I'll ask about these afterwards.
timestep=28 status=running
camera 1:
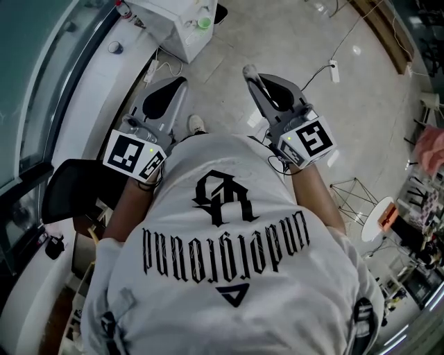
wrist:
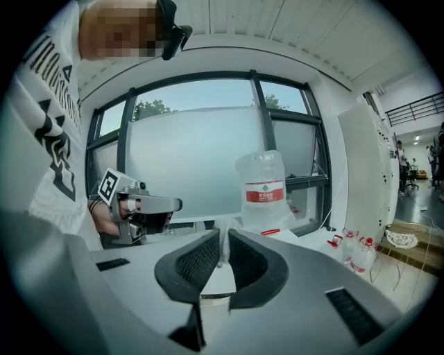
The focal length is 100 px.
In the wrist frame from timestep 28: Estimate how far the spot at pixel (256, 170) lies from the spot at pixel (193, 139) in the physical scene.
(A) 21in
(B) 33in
(B) 33in
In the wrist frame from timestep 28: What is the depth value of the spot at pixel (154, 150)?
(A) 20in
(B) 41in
(B) 41in
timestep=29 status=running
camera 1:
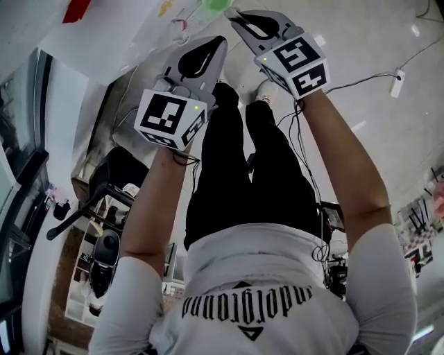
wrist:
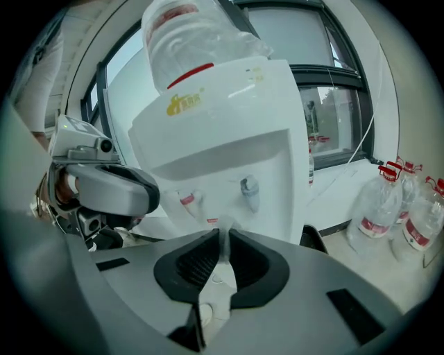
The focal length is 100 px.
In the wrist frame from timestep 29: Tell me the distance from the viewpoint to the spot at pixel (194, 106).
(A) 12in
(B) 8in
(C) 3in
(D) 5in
(D) 5in
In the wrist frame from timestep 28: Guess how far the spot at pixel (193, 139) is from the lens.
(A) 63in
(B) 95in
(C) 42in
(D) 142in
(C) 42in
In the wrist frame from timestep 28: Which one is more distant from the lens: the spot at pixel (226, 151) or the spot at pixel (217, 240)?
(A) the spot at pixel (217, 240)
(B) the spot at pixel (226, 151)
(B) the spot at pixel (226, 151)
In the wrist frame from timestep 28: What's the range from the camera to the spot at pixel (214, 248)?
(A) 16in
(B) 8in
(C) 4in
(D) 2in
(C) 4in
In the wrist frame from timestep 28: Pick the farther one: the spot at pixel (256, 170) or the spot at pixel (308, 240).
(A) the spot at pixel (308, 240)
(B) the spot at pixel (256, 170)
(A) the spot at pixel (308, 240)
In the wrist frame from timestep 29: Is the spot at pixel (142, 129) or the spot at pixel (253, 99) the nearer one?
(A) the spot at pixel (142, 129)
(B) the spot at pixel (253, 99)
(B) the spot at pixel (253, 99)
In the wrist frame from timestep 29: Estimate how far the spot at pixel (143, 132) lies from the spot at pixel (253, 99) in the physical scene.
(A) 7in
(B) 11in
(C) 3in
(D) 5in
(A) 7in
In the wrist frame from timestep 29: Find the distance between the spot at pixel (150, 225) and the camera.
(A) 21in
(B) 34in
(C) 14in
(B) 34in
